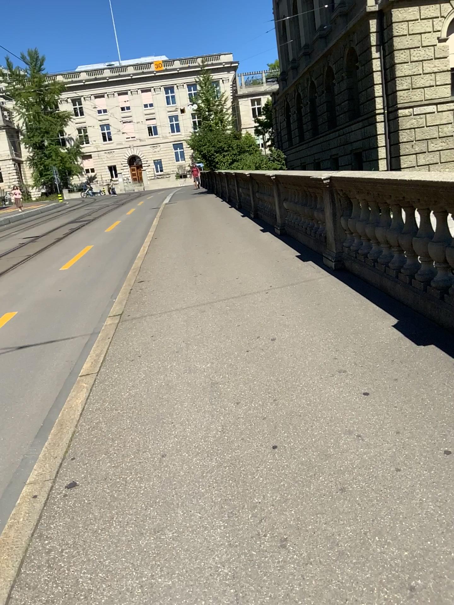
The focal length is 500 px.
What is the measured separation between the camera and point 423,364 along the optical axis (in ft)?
10.2

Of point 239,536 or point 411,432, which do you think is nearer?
point 239,536

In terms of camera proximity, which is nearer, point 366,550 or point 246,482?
point 366,550

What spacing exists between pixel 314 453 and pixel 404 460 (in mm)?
404

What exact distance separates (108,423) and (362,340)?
1847 millimetres

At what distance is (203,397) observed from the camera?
10.5 ft

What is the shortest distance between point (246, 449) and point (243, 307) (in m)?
2.47

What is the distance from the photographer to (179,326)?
15.2ft

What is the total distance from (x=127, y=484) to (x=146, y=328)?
241cm

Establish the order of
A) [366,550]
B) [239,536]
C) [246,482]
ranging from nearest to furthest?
[366,550] → [239,536] → [246,482]

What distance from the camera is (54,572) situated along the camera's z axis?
1945 mm

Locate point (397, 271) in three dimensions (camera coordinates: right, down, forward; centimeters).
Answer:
(144, -25, 430)

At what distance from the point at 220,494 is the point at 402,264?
275 cm

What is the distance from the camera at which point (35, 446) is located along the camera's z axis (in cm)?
316

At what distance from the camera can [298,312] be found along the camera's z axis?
4.53 metres

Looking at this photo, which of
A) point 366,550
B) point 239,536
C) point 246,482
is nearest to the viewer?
point 366,550

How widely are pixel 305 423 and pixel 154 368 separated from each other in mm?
1474

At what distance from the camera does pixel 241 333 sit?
13.9ft

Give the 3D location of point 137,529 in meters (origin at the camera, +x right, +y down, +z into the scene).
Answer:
(-0.38, 0.95, 2.09)

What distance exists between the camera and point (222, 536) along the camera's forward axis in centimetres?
197

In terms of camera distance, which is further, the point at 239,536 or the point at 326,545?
the point at 239,536

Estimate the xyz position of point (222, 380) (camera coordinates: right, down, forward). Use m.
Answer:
(-0.04, 0.54, 3.39)

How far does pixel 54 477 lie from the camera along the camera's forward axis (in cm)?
259
